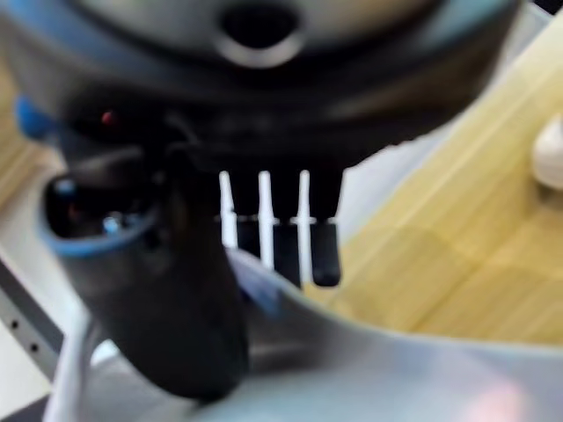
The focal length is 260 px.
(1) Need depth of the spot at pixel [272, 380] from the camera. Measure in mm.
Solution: 107 millimetres
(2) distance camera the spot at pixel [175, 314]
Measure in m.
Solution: 0.07 metres
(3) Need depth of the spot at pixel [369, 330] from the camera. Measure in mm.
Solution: 126 millimetres
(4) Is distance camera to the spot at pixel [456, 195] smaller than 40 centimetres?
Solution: yes
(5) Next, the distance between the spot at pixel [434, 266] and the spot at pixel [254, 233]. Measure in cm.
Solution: 13 centimetres
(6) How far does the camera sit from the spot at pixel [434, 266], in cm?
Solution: 18 centimetres
